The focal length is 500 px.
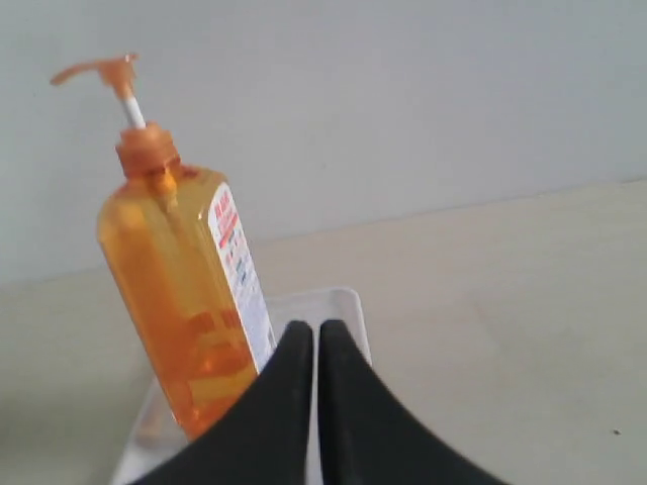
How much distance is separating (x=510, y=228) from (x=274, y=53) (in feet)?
1.152

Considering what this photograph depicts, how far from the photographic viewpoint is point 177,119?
622 millimetres

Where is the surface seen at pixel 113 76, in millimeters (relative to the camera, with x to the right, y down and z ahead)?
(-122, -85, 295)

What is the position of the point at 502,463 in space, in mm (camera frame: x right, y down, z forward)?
(117, 156, 325)

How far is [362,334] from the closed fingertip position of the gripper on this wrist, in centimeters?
35.4

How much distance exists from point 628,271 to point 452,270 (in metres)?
0.164

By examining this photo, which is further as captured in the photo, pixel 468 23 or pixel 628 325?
pixel 468 23

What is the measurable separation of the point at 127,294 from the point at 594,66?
0.573 metres

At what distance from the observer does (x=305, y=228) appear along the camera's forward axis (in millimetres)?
693

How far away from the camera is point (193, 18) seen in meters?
0.569

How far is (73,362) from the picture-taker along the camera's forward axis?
0.525m

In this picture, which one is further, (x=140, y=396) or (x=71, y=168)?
(x=71, y=168)

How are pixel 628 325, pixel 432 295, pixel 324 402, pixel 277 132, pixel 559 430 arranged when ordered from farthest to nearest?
pixel 277 132 > pixel 432 295 > pixel 628 325 > pixel 559 430 > pixel 324 402

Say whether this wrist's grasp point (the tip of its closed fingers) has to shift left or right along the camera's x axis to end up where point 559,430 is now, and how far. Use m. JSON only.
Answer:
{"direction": "right", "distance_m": 0.161}

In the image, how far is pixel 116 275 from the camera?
1.051 feet

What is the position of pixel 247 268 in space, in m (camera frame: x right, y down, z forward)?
(-0.057, 0.036, 0.382)

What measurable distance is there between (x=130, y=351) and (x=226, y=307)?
239mm

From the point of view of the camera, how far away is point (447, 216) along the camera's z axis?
0.668 metres

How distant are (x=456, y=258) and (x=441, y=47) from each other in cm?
24.5

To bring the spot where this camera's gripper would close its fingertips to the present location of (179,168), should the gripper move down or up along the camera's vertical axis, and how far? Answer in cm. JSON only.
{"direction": "up", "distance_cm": 6.7}

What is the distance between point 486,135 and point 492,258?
0.171 metres

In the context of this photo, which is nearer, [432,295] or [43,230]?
[432,295]

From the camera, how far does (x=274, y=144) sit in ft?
2.091

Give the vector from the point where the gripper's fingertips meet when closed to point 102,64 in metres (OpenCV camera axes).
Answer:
(-0.127, -0.123, 0.173)

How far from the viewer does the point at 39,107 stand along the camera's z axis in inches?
24.21

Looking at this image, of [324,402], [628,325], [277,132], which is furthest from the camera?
[277,132]

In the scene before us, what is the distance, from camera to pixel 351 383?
8.6 centimetres
